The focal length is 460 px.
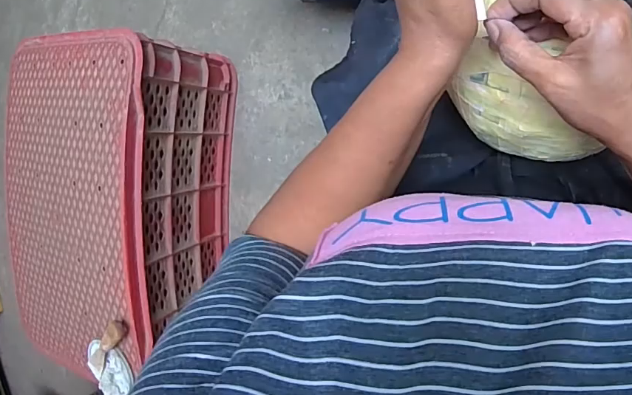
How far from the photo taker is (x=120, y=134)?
0.63 m

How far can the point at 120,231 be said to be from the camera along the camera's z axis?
652 mm

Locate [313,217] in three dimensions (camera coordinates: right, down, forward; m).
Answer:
(-0.002, 0.013, 0.304)

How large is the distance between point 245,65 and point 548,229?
78.8 cm

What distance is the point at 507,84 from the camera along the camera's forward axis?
28.4 cm

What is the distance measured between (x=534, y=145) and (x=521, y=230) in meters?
0.14

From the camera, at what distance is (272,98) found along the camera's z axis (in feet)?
2.86

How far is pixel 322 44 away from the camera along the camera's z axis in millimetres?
829

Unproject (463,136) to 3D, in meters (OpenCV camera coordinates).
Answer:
(0.128, -0.053, 0.377)

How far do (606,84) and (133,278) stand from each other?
672 mm

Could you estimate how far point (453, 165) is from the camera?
38.5cm

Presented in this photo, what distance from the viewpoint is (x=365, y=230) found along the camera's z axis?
0.23 meters

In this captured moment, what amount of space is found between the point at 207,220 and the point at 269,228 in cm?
57.3

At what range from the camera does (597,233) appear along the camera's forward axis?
0.608 ft

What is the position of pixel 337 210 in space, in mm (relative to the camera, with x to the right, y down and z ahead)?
(14, 8, 300)

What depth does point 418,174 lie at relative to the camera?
15.49 inches
